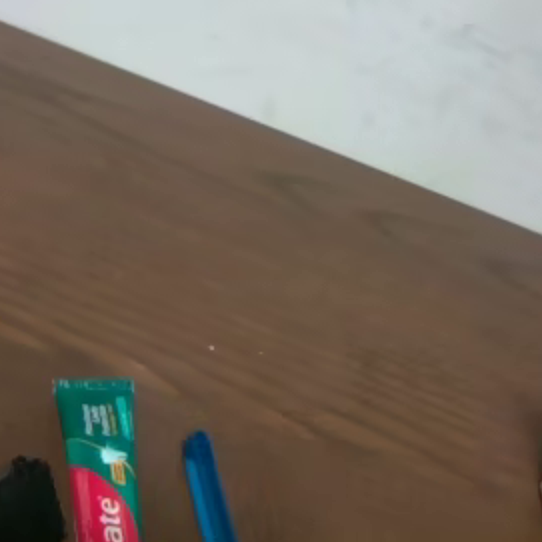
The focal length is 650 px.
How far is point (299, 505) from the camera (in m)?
0.294
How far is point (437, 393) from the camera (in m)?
0.393
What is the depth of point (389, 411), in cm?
36.6
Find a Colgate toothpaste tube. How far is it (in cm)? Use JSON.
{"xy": [95, 403], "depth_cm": 28.2}
